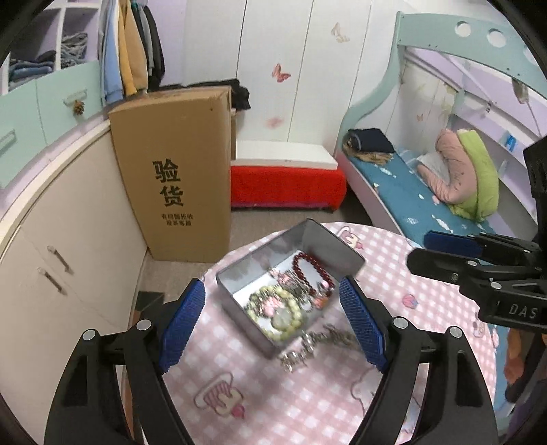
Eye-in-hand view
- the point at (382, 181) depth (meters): 1.111
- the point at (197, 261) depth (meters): 1.110
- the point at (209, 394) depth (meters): 0.162
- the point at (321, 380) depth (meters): 0.183
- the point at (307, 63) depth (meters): 1.032
